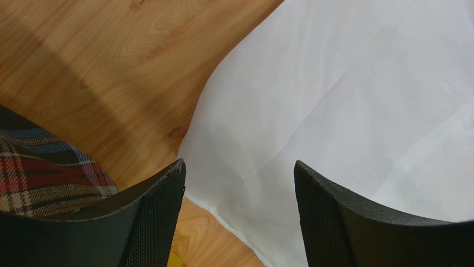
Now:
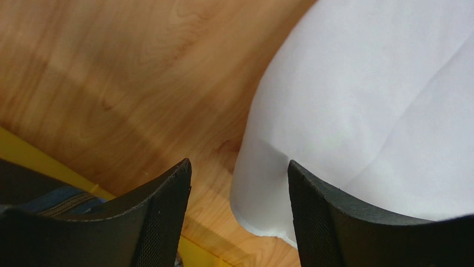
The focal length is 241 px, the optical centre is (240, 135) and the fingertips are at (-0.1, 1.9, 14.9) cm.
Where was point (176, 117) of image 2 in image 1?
[140, 103]
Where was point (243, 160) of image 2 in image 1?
[187, 146]
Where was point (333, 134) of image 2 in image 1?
[257, 129]
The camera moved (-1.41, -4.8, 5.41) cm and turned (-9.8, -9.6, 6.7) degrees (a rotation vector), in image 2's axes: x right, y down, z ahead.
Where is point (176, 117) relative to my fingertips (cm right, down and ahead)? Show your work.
In image 1: (140, 103)
Lens distortion: small
Corrected for the turn = (140, 103) rotated by (9.8, 9.6, -6.7) degrees = (177, 72)
Disparity in y = 72 - 117 = -45 px
Pixels from centre = 72 - 135 = -63 px
Depth = (focal length * move down - pixels from centre * move ahead) / disparity = (241 * (-4.8) - (-63) * 5.41) / (-45) = (-1156.8 - (-340.83)) / (-45) = -815.97 / (-45) = 18.1 cm
Right of the camera = (x - centre x) * depth / focal length = (176 - 240) * 18.1 / 241 = -4.8 cm
Down from the camera = (y - centre y) * depth / focal length = (117 - 135) * 18.1 / 241 = -1.4 cm
Offset = (right, down, depth) - fingertips = (-4.8, -1.4, 18.1) - (-0.1, 1.9, 14.9) = (-4.7, -3.3, 3.2) cm
If I closed now, would that point be between the fingertips? no
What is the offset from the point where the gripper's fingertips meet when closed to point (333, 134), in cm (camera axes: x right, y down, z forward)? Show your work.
In image 1: (257, 129)
Lens distortion: small
Corrected for the turn = (257, 129) rotated by (9.8, 9.6, -6.7) degrees = (296, 82)
Disparity in y = 82 - 134 = -52 px
Pixels from centre = 82 - 135 = -53 px
Depth = (focal length * move down - pixels from centre * move ahead) / disparity = (241 * (-4.8) - (-53) * 5.41) / (-52) = (-1156.8 - (-286.73)) / (-52) = -870.07 / (-52) = 16.7 cm
Right of the camera = (x - centre x) * depth / focal length = (333 - 240) * 16.7 / 241 = 6.4 cm
Down from the camera = (y - centre y) * depth / focal length = (134 - 135) * 16.7 / 241 = -0.1 cm
Offset = (right, down, depth) - fingertips = (6.4, -0.1, 16.7) - (-0.1, 1.9, 14.9) = (6.5, -2.0, 1.8) cm
If I closed now, would that point be between the fingertips? no
